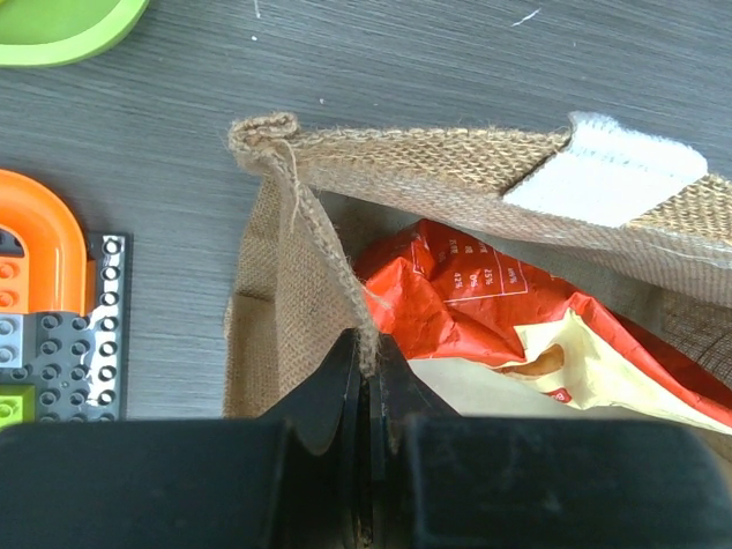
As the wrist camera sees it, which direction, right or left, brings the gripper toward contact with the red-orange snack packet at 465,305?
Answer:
right
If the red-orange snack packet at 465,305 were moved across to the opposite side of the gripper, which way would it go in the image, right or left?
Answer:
left
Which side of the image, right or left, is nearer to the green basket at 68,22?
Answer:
left
